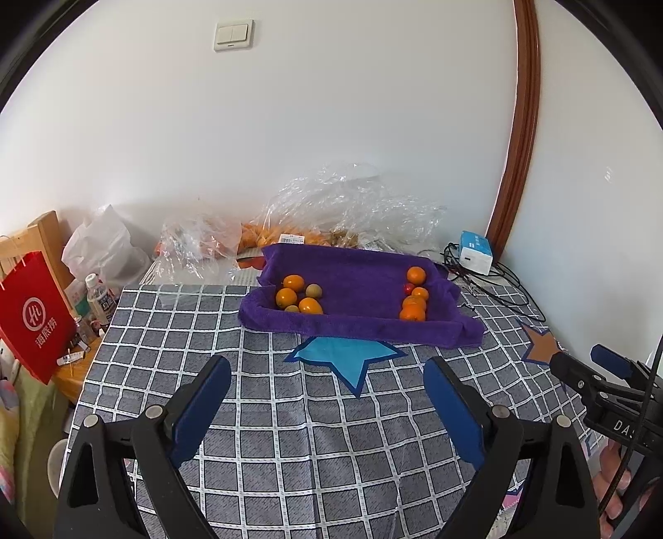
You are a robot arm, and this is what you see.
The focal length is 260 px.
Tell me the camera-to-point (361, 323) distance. 0.359 m
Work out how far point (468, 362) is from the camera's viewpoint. 0.347 m
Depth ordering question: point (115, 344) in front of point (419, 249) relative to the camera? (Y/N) Y
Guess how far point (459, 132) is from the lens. 0.524 m
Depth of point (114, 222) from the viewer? 0.431 m
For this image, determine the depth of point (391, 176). 0.588 m
